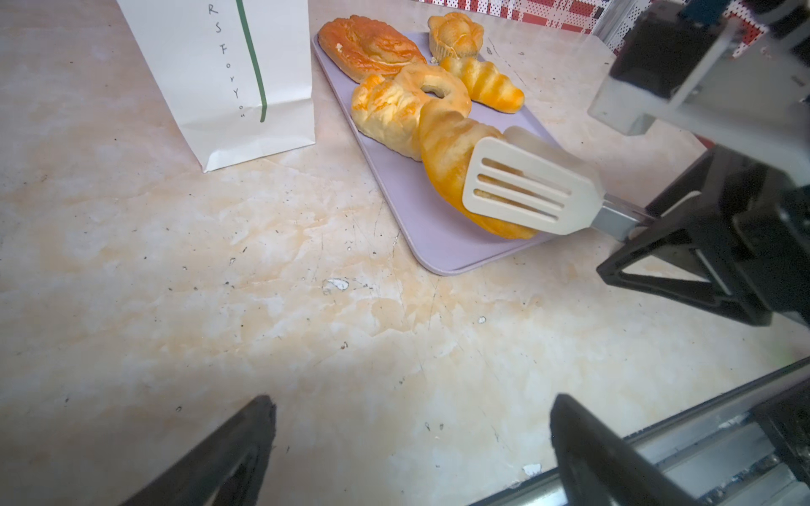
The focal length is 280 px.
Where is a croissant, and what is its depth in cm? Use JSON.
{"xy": [490, 88], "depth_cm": 39.9}
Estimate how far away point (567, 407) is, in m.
0.084
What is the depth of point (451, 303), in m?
0.248
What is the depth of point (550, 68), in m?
0.544
